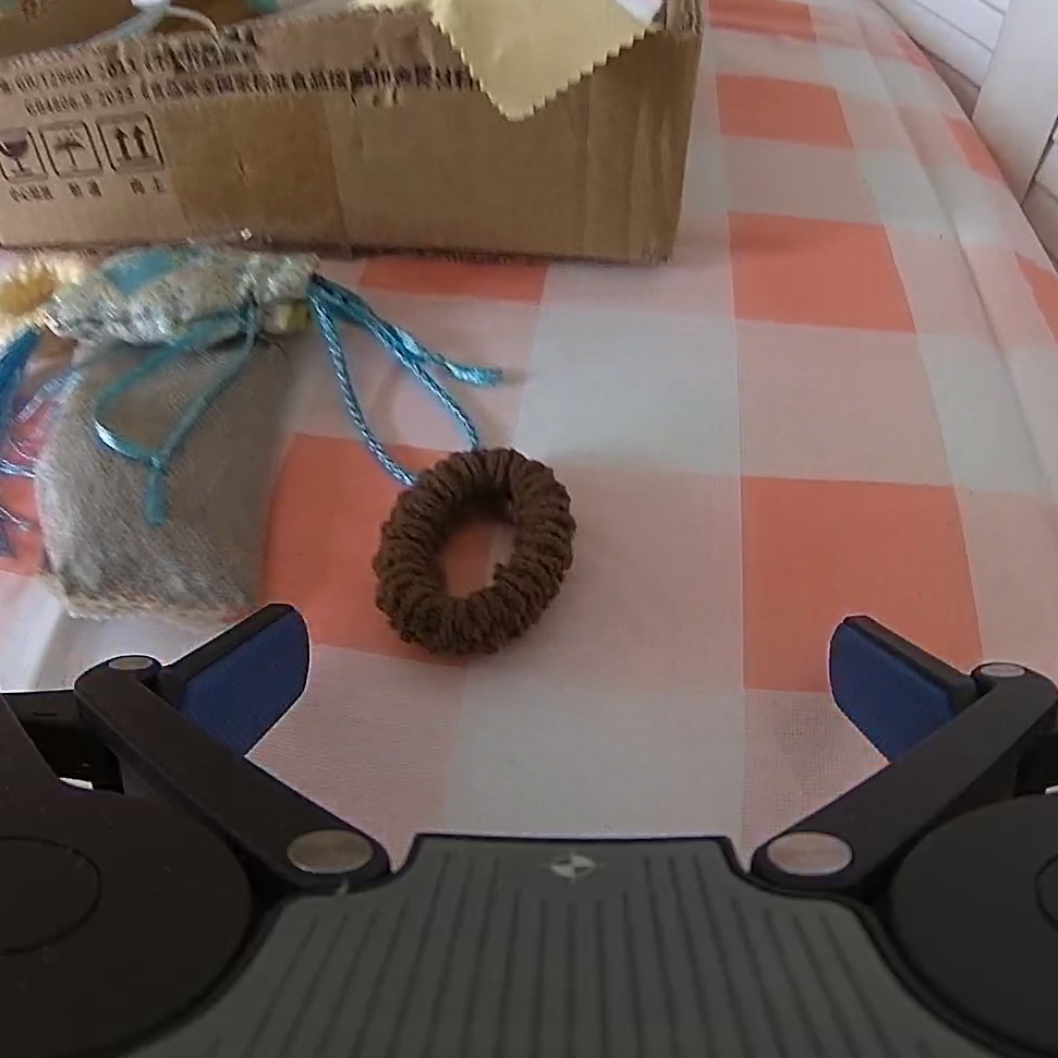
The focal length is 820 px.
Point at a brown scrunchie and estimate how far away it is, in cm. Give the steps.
Pixel: (505, 486)
Edge pixels: (391, 512), (556, 591)
Span in pixels = √((556 − 391)² + (591 − 512)²) = 183 px
Real span ≈ 3.9 cm
Depth = focal length × real span / span in pixels = 820 × 3.9 / 183 = 17.5 cm
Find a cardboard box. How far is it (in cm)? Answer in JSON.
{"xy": [287, 132], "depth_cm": 20.3}
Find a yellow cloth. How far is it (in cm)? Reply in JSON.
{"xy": [530, 23], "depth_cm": 16.9}
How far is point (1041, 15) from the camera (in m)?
0.291
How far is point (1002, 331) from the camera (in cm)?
23.0
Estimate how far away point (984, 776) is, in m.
0.072
